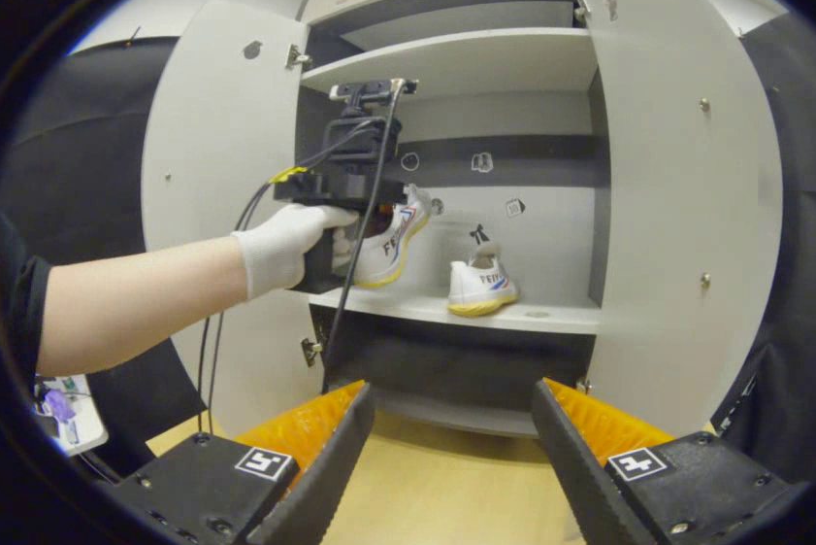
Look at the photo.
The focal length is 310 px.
Planning a pinch grasp on the shoe seen at (483,288): how wide is it?
=> 8 centimetres
depth of the shoe seen at (483,288)
=> 42 centimetres
